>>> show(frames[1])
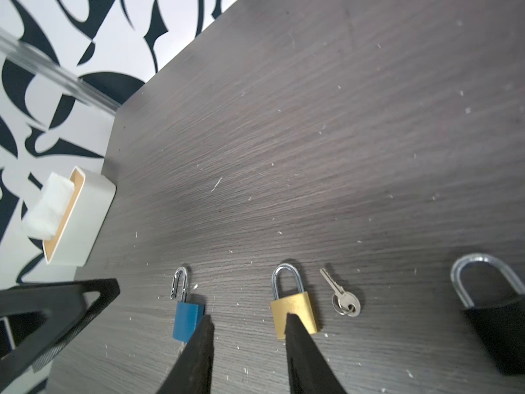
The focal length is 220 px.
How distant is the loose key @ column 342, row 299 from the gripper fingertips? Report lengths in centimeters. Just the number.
9.7
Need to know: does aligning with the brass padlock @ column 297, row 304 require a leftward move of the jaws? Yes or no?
No.
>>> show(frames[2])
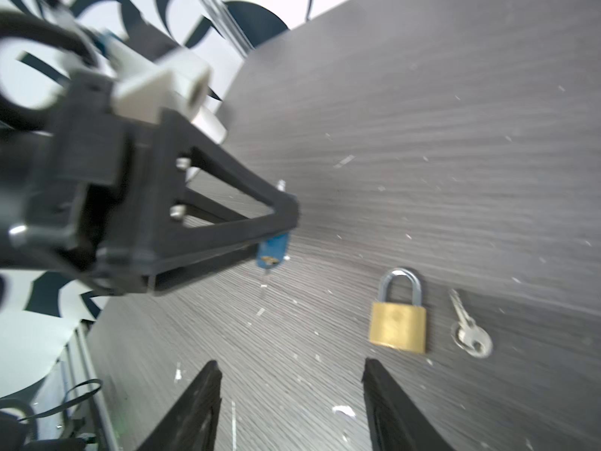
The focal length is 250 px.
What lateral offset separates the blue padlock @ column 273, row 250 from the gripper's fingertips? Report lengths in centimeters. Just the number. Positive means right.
-1.0
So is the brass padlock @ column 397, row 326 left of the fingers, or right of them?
right
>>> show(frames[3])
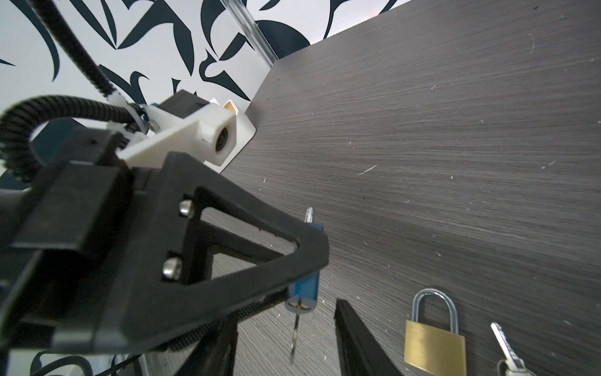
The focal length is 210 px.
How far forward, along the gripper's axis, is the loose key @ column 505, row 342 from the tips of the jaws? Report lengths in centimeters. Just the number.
1.5
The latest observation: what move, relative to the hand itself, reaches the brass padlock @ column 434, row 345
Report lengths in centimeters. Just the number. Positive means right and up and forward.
10.3, -6.7, 2.2
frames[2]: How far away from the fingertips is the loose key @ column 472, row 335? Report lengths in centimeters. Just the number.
12.0
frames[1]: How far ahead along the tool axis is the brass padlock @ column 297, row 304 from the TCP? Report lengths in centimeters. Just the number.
5.6
